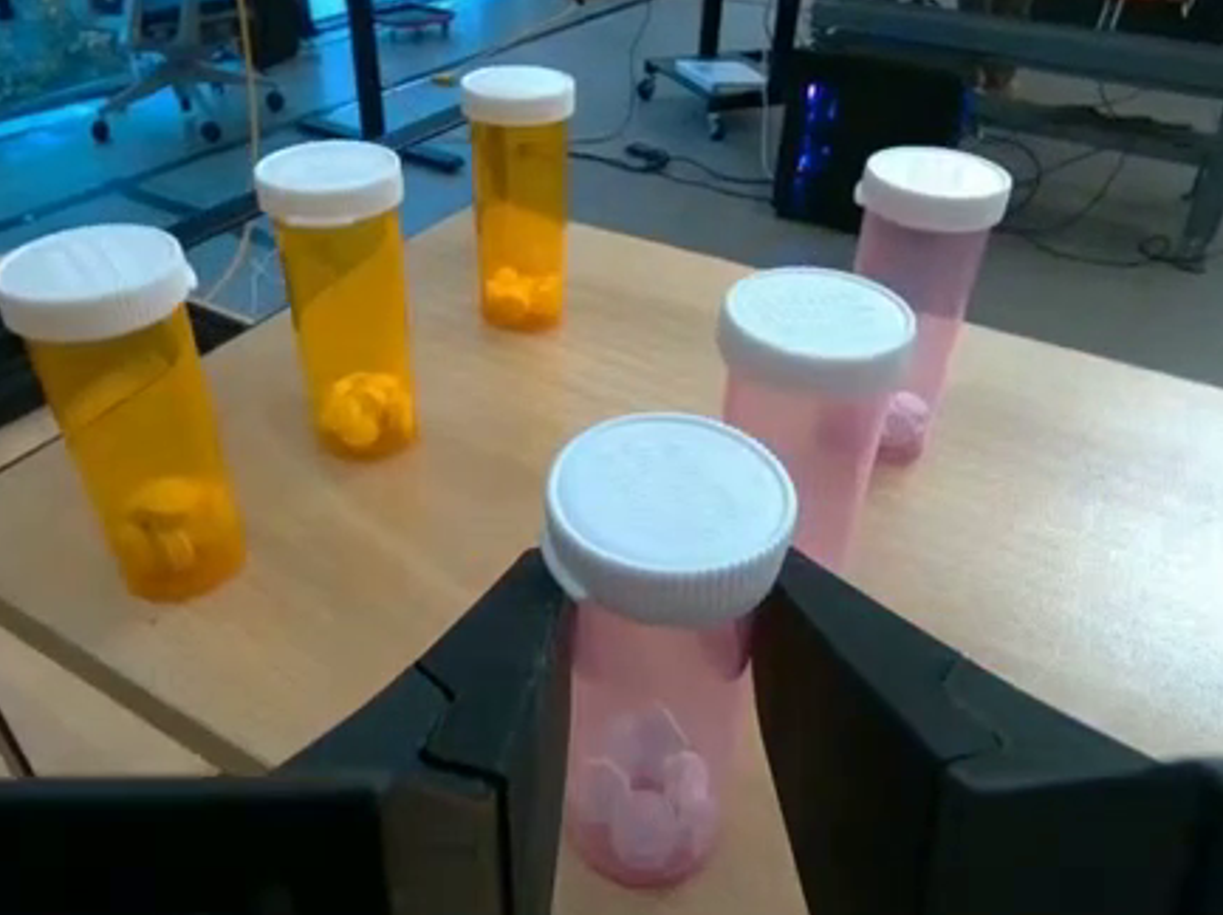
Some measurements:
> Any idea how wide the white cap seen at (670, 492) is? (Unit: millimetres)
24 mm
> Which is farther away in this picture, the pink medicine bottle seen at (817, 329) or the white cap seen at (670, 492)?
the pink medicine bottle
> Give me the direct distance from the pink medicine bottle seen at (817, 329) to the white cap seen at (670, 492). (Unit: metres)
0.049 m
